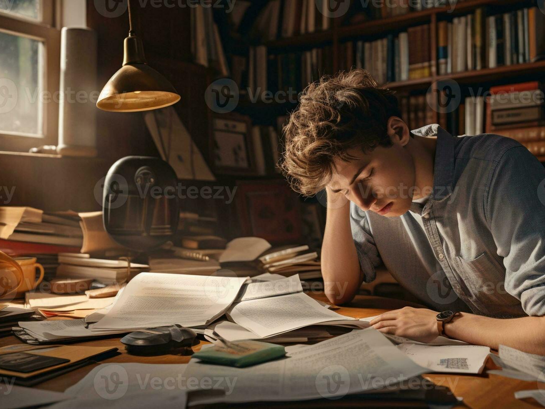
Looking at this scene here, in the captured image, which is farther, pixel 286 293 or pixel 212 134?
pixel 212 134

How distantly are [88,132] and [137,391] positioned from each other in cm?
155

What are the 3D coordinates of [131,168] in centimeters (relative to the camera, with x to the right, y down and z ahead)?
(-44, -11, 158)

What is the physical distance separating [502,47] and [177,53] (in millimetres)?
1523

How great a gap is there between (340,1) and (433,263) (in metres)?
1.86

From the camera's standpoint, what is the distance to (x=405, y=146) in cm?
114

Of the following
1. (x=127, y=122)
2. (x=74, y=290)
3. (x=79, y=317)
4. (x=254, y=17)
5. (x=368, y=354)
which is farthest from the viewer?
(x=254, y=17)

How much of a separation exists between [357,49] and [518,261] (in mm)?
1974

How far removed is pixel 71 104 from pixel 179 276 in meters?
1.03

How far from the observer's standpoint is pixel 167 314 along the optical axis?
106 centimetres

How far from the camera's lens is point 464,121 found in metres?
2.33

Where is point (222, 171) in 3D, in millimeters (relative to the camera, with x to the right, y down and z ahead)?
(-249, -165, 2488)

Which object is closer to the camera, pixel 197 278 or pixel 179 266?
pixel 197 278

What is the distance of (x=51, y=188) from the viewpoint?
1.92 metres

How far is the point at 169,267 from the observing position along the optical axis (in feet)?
5.06

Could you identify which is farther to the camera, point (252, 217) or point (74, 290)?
point (252, 217)

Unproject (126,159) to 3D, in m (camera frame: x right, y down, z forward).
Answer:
(-0.46, -0.14, 1.59)

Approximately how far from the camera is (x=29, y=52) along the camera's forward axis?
2.05m

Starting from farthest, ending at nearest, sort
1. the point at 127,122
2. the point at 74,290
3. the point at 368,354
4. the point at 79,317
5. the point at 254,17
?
the point at 254,17, the point at 127,122, the point at 74,290, the point at 79,317, the point at 368,354

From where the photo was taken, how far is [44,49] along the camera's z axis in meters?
2.07

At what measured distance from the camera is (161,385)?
67 centimetres

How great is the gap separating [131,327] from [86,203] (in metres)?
1.19

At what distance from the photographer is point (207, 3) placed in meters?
2.54
